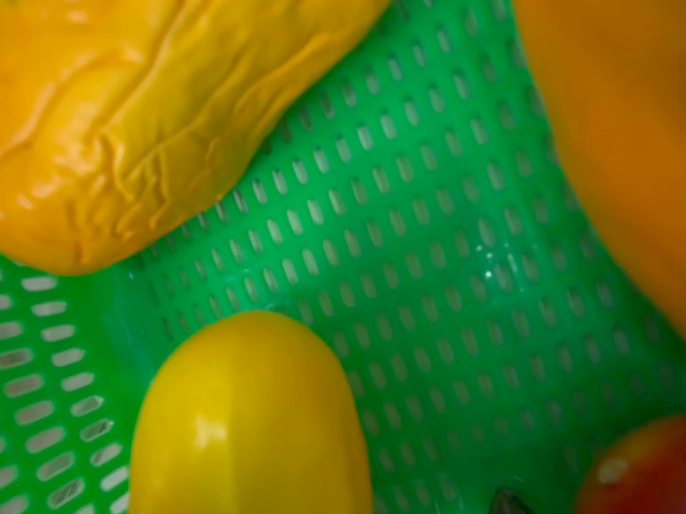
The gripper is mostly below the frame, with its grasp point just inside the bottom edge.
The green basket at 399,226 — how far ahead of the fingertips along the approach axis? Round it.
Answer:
about 4 cm
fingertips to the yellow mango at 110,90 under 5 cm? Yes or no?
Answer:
no
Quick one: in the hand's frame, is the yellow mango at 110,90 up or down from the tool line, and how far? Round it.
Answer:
9 cm up
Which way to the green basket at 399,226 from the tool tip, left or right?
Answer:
right
